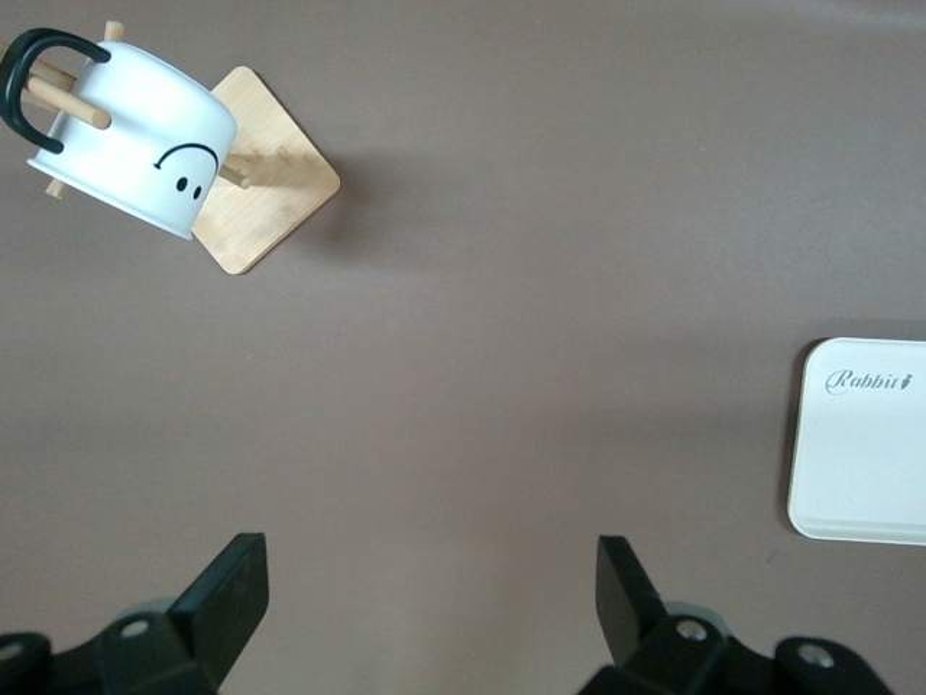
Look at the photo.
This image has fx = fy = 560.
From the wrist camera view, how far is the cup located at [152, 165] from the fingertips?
roughly 290 mm
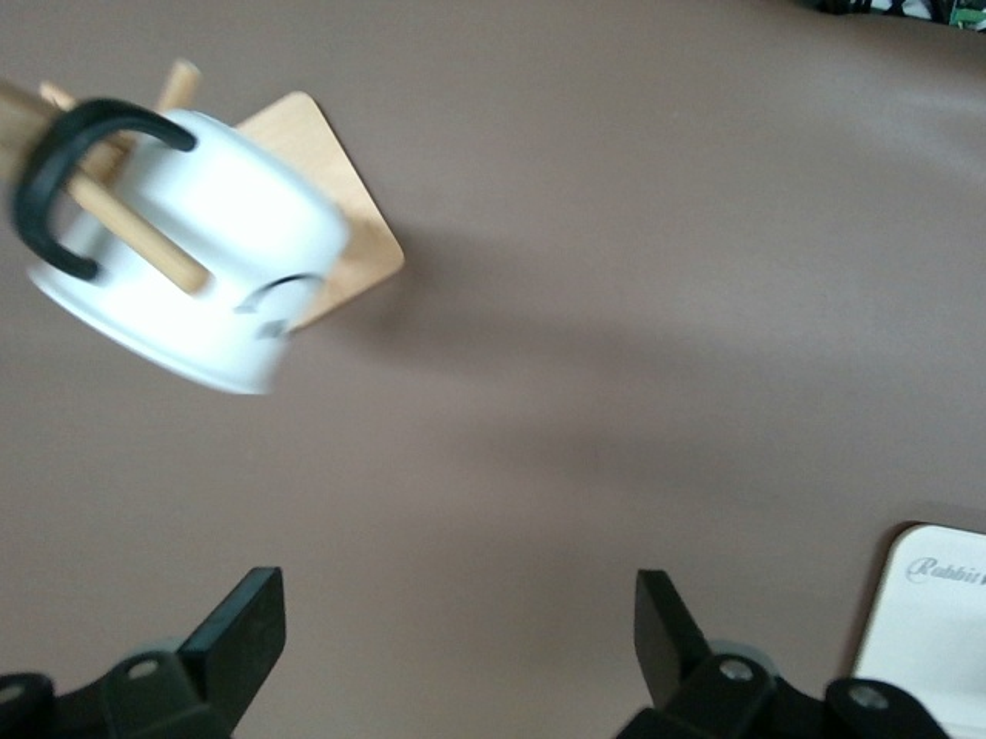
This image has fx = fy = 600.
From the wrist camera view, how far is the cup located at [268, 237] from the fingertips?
roughly 154 mm
